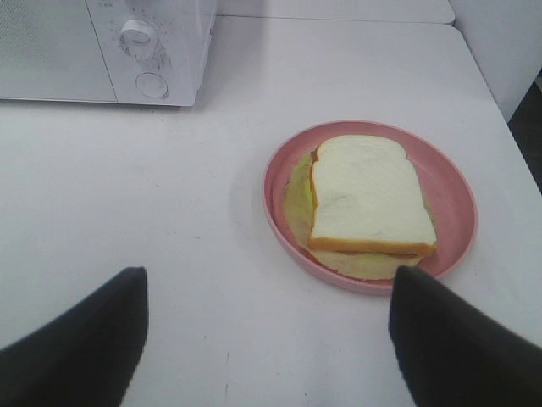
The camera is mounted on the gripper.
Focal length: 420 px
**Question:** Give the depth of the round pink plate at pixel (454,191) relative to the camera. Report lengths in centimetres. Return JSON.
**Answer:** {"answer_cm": 44.5}

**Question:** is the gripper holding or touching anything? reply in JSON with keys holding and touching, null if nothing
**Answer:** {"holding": null, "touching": null}

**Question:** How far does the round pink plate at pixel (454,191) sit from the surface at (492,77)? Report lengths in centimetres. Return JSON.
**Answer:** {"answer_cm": 24.6}

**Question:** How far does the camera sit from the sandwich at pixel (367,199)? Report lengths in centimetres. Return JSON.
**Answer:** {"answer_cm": 39.2}

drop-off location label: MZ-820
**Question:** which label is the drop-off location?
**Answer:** The drop-off location label is MZ-820.

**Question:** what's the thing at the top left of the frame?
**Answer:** a grey appliance with a round knob, maybe a microwave

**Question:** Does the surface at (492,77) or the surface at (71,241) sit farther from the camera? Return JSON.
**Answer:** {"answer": "surface at (492,77)"}

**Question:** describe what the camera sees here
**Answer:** A sandwich on a round pink plate sits on a white surface, with part of a grey appliance behind it and two dark, blurry gripper fingers at the bottom.

